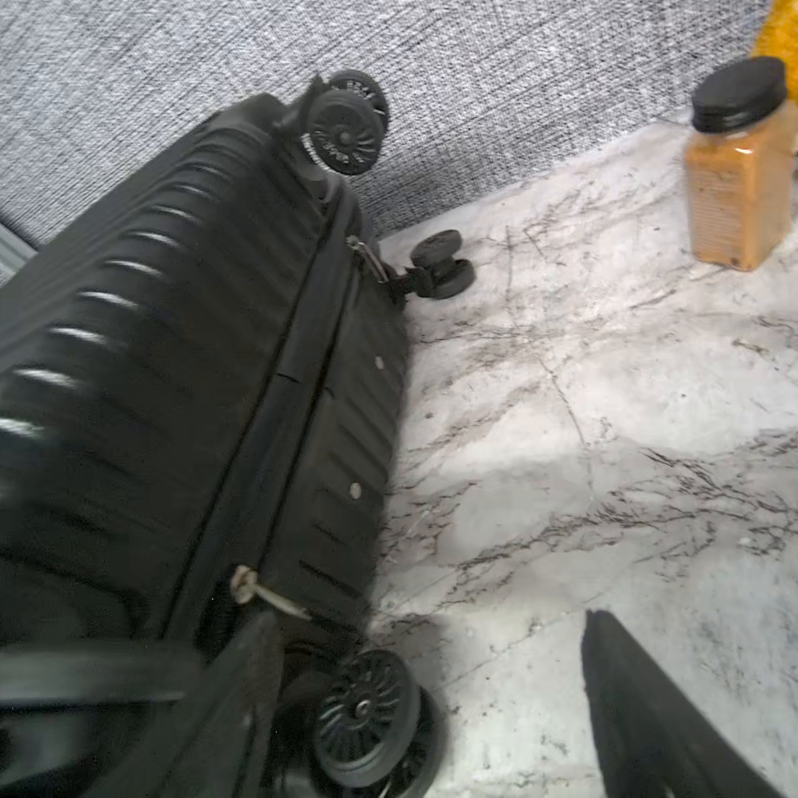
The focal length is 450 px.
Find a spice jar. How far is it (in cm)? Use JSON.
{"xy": [738, 180], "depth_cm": 24.8}
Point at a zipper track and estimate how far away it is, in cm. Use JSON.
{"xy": [287, 387], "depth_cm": 24.3}
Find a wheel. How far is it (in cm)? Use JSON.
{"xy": [362, 711], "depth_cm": 21.2}
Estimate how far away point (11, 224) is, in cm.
71.2
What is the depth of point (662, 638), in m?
0.207
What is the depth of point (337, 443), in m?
0.272
